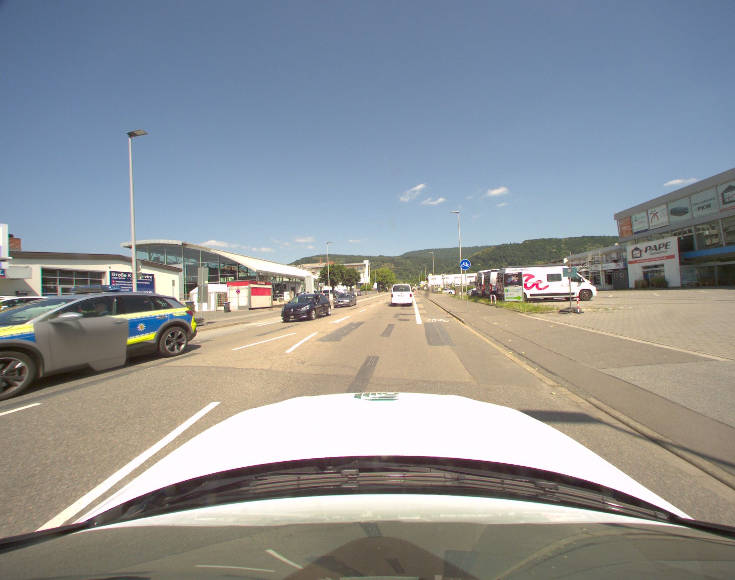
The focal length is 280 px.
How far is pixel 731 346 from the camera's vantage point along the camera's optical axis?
5.30m

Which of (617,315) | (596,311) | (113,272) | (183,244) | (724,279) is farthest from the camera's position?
(183,244)

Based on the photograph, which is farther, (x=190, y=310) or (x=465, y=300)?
(x=465, y=300)

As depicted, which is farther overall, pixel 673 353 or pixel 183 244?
pixel 183 244

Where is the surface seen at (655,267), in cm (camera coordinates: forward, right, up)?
(3306, 3402, 245)

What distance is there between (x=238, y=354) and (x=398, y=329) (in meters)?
5.75

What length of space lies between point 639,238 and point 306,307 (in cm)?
4841

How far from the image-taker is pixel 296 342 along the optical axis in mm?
8267

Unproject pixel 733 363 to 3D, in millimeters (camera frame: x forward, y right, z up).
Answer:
(4391, 5756, -1186)

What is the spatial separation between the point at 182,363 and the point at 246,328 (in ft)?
23.5

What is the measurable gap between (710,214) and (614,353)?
37.3m

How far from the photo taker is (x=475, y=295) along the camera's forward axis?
2708cm

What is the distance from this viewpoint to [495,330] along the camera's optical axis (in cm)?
960

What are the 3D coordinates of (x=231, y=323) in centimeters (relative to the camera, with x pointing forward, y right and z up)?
(1520, -778, -193)

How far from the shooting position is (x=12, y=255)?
9666 mm

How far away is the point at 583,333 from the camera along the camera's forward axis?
25.4 feet

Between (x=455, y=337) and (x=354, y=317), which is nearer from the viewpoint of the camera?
(x=455, y=337)

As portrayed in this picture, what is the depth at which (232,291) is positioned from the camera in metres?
26.5

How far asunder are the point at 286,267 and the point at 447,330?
169 ft

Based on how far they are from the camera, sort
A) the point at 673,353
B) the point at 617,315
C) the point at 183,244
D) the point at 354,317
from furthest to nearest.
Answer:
1. the point at 183,244
2. the point at 354,317
3. the point at 617,315
4. the point at 673,353

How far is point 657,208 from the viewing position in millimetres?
33252

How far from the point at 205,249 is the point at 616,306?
45.8 metres

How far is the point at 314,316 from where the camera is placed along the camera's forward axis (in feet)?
48.3
